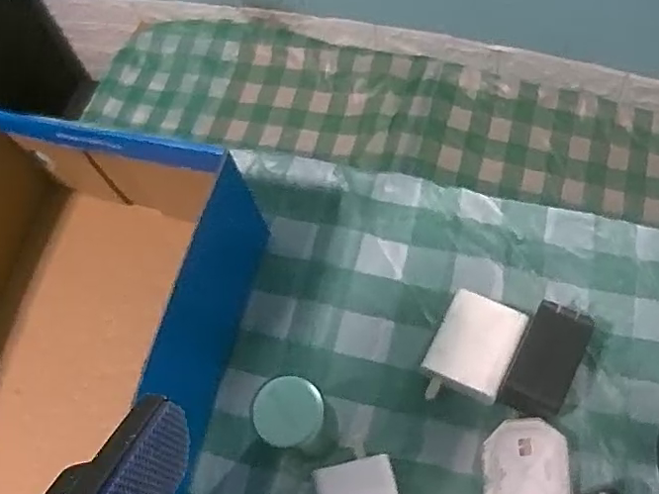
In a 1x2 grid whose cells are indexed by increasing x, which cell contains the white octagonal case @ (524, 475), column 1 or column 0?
Column 1
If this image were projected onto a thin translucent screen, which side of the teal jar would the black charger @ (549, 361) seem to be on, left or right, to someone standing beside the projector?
Right
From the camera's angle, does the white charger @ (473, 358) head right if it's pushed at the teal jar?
No
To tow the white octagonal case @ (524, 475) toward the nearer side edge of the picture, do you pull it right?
Yes
